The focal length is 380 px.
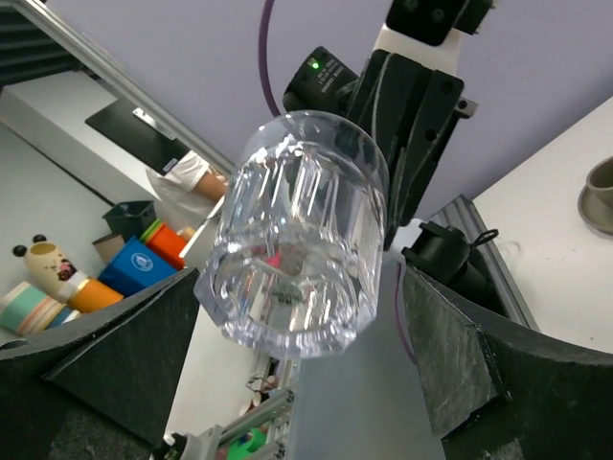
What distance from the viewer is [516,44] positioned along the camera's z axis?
0.664 meters

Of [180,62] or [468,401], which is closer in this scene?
[468,401]

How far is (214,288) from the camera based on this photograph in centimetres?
13.6

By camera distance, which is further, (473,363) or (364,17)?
(364,17)

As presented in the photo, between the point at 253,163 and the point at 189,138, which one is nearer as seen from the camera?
the point at 253,163

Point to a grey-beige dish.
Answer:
(602, 196)

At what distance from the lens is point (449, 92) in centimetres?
22.7

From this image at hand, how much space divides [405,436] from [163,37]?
79.2 cm

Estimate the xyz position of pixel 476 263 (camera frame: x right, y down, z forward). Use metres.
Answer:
(0.273, 0.059, 0.630)

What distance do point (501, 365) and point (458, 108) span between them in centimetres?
20.3

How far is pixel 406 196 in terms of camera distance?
21.8 cm

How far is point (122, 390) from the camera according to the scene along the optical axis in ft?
0.290

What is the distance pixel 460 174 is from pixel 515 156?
112 millimetres

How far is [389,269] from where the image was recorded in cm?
86.4

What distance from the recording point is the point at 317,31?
67.1 centimetres

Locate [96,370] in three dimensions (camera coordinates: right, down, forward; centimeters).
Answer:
(-4.5, 3.0, 7.8)

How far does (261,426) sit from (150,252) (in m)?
2.044

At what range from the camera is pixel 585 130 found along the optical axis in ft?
2.105
